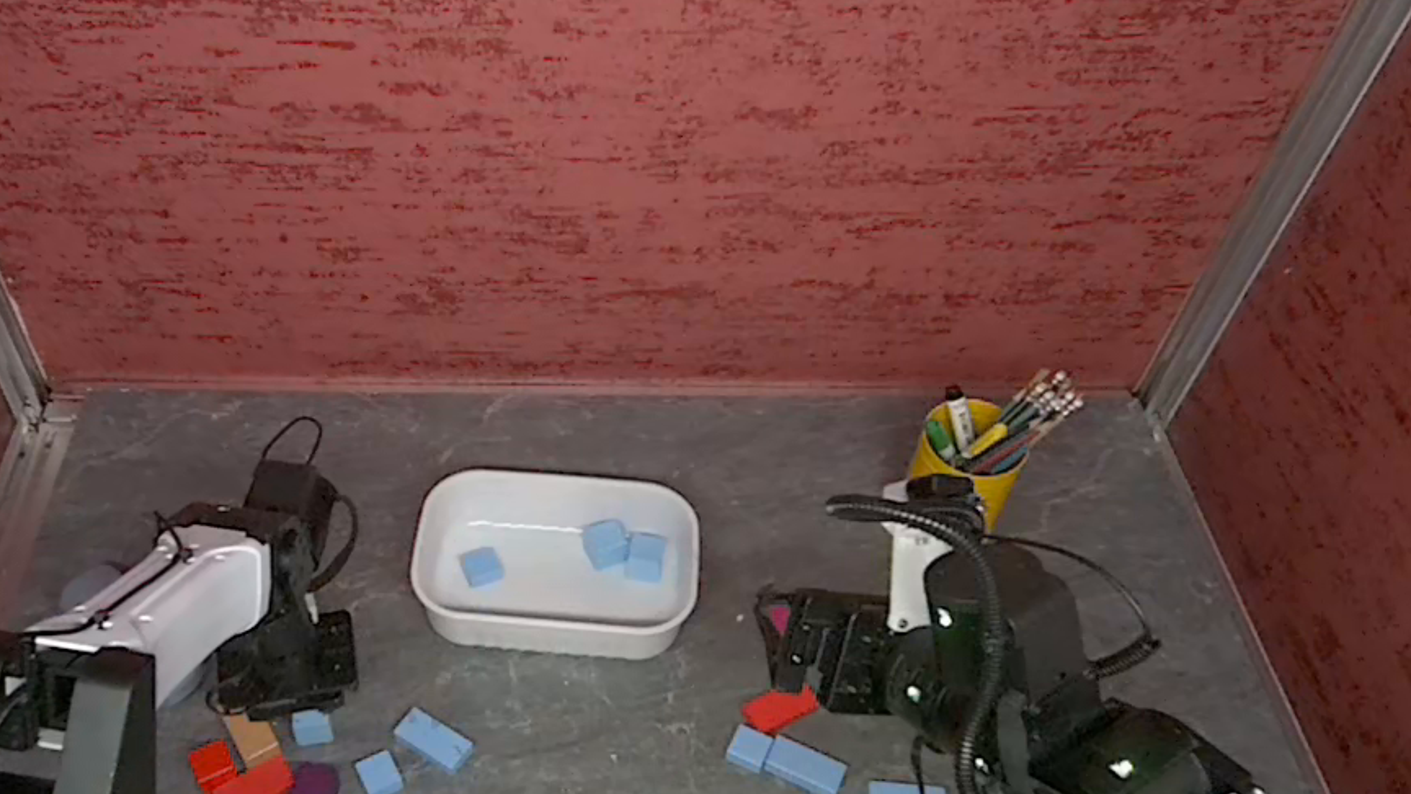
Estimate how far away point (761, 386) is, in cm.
126.1
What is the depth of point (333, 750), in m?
0.97
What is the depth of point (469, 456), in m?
1.18
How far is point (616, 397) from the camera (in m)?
1.24
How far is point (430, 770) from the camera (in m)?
0.96
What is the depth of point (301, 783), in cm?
94.6
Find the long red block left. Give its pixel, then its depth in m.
(211, 767), 0.934 m
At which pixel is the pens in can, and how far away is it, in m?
(997, 443), 1.017 m
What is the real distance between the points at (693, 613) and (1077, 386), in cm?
37.9
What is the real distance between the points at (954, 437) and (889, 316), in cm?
16.3
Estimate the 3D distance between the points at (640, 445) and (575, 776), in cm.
37.3
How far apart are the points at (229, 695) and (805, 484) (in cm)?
59.3
